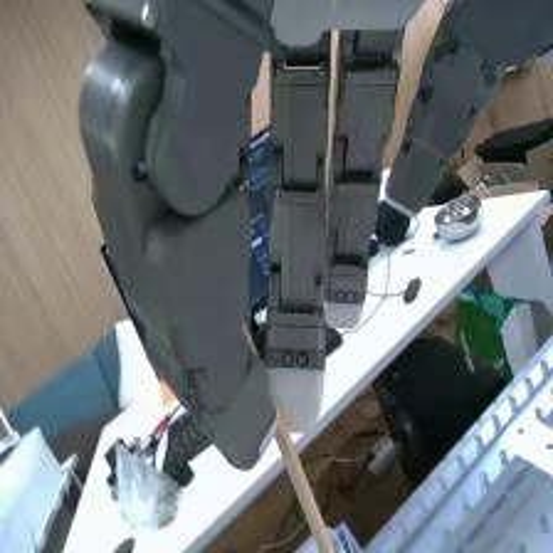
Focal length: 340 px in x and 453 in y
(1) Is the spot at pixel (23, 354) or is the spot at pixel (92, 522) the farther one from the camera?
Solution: spot at pixel (23, 354)
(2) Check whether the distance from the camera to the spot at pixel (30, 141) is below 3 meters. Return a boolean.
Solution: true
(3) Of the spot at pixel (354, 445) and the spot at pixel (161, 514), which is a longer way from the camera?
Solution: spot at pixel (354, 445)
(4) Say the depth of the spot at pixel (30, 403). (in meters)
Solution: 2.06
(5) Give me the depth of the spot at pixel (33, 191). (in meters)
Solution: 2.17
